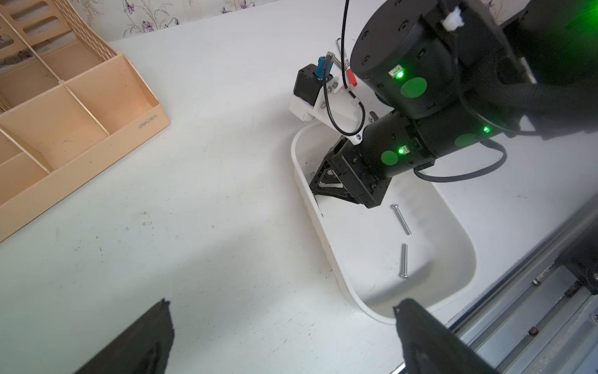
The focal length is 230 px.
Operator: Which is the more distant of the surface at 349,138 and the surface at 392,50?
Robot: surface at 349,138
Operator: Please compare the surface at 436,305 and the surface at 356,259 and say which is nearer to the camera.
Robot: surface at 436,305
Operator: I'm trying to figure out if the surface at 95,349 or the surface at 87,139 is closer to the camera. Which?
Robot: surface at 95,349
